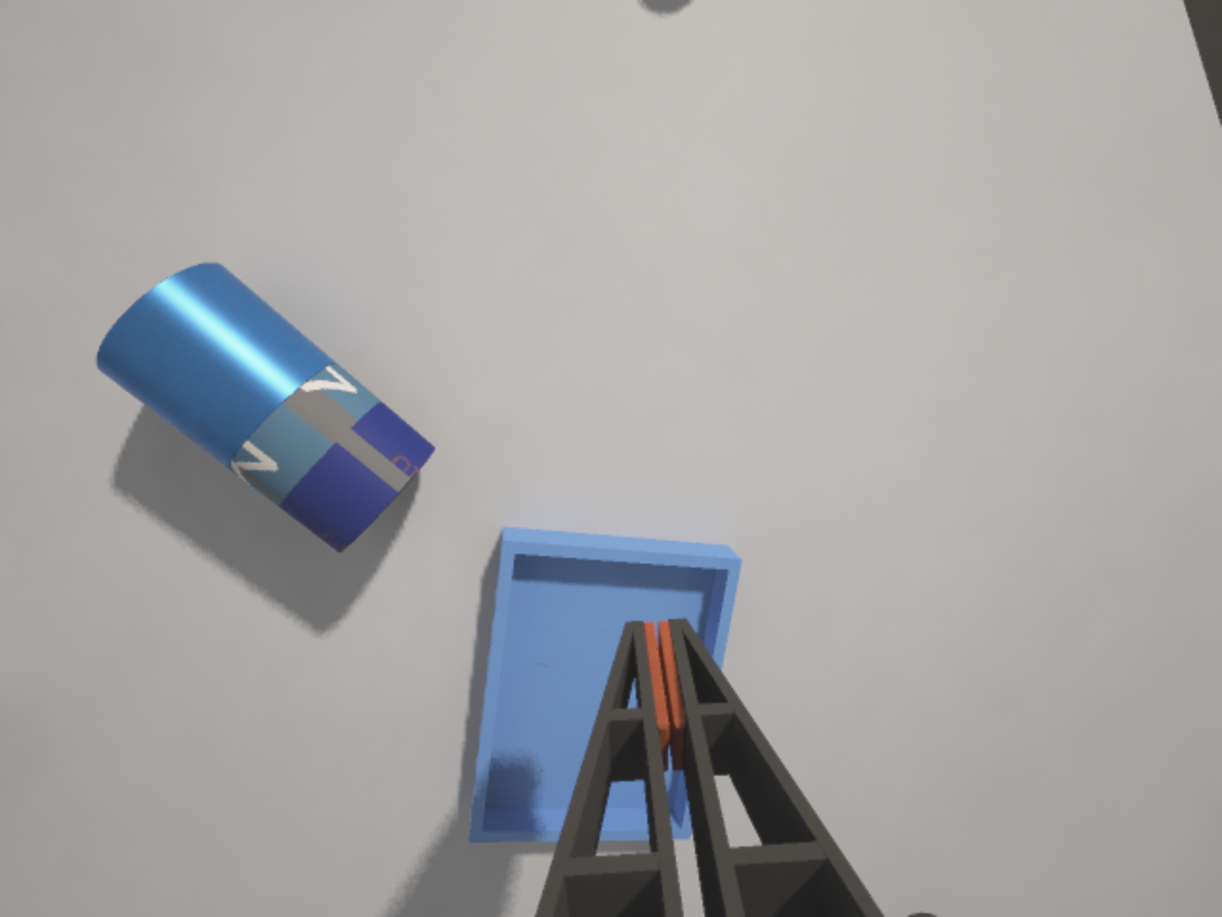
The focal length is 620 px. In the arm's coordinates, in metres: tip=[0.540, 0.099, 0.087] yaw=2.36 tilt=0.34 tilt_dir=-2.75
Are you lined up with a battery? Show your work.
Battery: pixel (264, 402)
Spot straight below the gripper: (615, 561)
Error right in the image ≈ -0.074 m
Error up in the image ≈ 0.050 m
Image right, in the arm's axes = (cos(yaw), sin(yaw)) = (cos(2.36), sin(2.36)) = (-0.710, 0.704)
Image up, in the arm's axes = (-sin(yaw), cos(yaw)) = (-0.704, -0.710)
Move = error right · image right + error up · image up = -0.074 · (-0.710, 0.704) + 0.050 · (-0.704, -0.710) = (0.017, -0.088) m
Goal = tip + move = (0.540, 0.099) + (0.017, -0.088) = (0.557, 0.011) m
Length of the move = √(0.017² + (-0.088)²) = 0.090 m
Lined up (within 0.02 m)? 0.090 ≥ 0.02, so no
